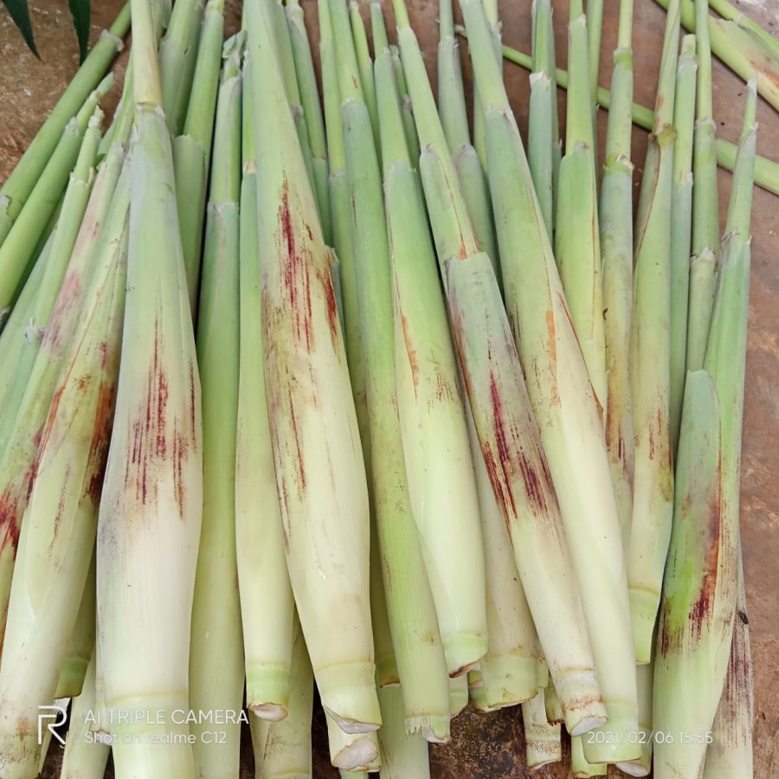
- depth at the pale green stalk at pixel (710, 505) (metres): 0.464
